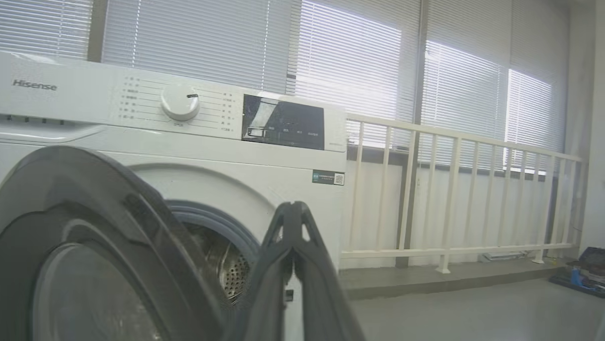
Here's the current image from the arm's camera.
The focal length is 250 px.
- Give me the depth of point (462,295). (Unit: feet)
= 4.4
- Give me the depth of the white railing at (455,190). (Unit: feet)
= 4.5
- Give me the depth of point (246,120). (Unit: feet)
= 1.3
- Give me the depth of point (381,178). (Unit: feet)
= 4.2
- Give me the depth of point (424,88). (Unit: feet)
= 4.7
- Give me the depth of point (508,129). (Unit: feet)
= 5.2
